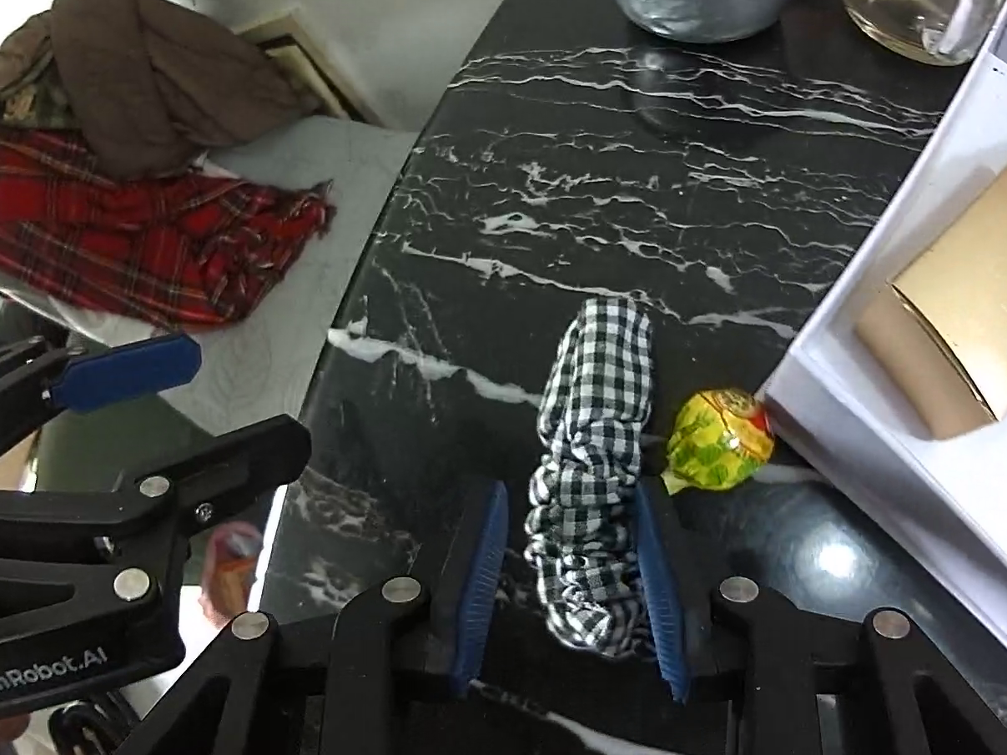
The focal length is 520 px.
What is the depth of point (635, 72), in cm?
19.2
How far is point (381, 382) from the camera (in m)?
0.177
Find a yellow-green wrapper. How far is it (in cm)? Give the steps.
Location: (719, 441)
Edges: (715, 389), (719, 491)
Size in pixels = sqrt((719 - 715)^2 + (491 - 389)^2) = 102 px
Real size ≈ 2.6 cm
Depth = focal length * real size / size in pixels = 520 * 2.6 / 102 = 13.3 cm
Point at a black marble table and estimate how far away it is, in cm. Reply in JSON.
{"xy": [623, 187], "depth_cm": 17.6}
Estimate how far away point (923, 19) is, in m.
0.135
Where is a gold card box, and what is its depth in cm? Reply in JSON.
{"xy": [999, 304], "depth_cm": 9.4}
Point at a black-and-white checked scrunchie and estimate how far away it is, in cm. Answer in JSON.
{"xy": [594, 454], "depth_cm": 10.9}
